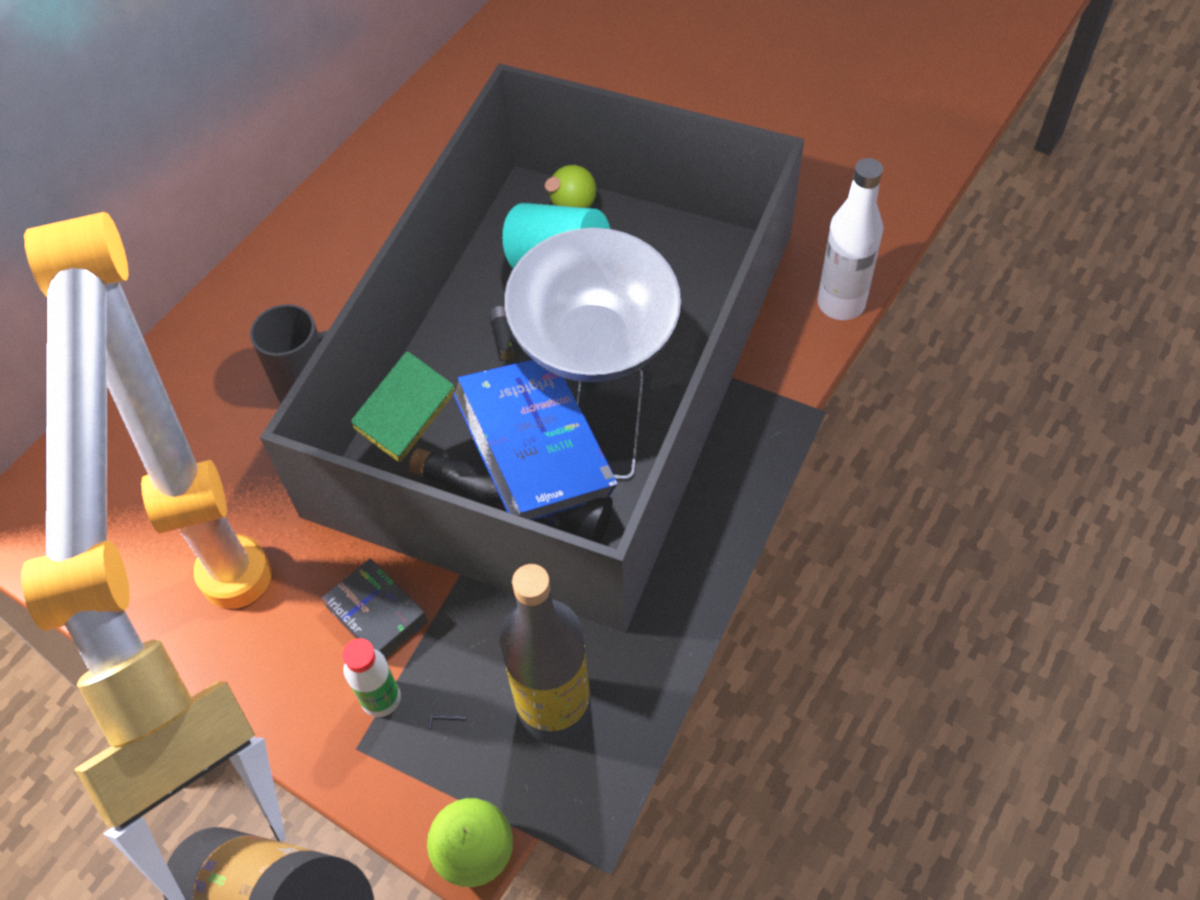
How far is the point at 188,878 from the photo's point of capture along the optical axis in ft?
3.406

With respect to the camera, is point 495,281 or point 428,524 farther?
point 495,281

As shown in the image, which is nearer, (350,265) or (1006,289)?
(350,265)

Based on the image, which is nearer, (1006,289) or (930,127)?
(930,127)

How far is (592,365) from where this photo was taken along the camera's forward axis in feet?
4.527

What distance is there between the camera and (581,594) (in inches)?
50.40

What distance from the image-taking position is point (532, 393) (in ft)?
4.427

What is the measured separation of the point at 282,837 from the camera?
3.520 feet

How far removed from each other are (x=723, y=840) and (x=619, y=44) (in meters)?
1.314

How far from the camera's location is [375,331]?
4.690 ft

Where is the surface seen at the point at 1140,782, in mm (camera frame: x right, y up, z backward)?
(938, -577, -2136)

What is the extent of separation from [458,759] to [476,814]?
108mm

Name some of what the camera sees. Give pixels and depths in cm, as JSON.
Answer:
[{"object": "box", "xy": [375, 608], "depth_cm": 131.6}, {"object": "bottle", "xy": [545, 661], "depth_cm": 109.1}]

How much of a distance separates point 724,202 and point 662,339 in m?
0.323

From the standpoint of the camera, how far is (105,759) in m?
0.984

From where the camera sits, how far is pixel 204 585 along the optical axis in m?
1.329

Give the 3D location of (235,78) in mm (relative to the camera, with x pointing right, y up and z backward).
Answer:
(-441, 450, -1491)

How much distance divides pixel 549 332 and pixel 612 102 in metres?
0.330
